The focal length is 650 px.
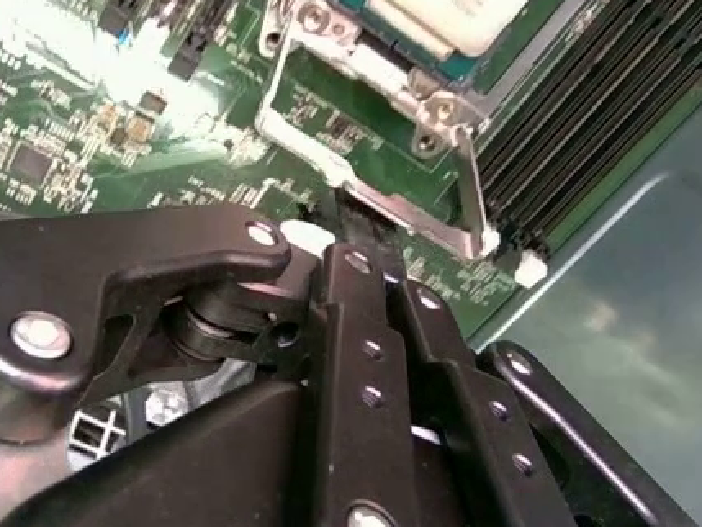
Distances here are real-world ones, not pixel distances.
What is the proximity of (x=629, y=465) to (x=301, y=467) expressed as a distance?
0.065 m

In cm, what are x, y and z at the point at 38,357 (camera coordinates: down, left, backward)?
(1.0, 3.2, -6.4)

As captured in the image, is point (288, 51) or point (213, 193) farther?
point (213, 193)

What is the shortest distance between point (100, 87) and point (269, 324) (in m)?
0.111

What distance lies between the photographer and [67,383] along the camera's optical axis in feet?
0.213

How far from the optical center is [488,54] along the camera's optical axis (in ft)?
0.619

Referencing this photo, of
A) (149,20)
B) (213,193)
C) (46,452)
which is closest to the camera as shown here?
(46,452)

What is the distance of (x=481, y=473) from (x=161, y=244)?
0.181 feet

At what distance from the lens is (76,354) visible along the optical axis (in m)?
0.068

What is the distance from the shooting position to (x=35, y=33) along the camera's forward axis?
17.7 cm

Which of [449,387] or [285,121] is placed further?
[285,121]

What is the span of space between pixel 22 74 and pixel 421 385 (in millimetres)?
151

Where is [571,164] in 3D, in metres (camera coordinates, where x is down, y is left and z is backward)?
(-0.031, -0.069, -0.210)

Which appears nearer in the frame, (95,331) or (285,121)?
(95,331)

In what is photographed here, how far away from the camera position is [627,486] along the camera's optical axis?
0.104 meters

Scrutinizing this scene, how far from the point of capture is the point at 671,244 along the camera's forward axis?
7.61 inches

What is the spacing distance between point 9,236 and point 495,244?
15.4 centimetres

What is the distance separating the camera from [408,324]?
12.0 cm

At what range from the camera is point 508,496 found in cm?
7.8

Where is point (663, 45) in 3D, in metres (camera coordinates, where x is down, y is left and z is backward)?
(-0.063, -0.090, -0.194)

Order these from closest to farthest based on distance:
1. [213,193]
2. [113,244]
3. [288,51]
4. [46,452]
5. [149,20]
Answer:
[46,452] < [113,244] < [149,20] < [288,51] < [213,193]

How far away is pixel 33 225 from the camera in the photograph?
0.270ft

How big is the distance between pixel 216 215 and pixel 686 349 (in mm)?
128
